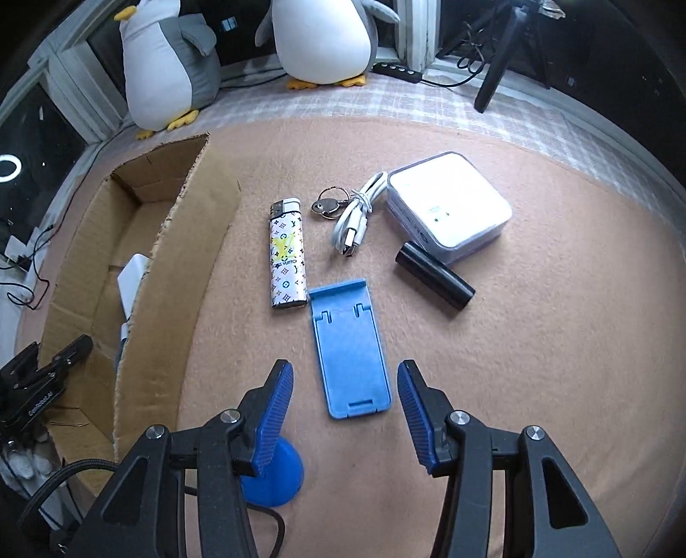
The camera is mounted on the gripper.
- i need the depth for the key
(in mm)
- 183 millimetres.
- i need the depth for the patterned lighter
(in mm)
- 165 millimetres.
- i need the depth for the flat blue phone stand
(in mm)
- 150 millimetres.
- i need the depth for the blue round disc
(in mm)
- 121 millimetres.
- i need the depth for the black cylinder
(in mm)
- 146 millimetres.
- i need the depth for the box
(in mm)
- 109 millimetres.
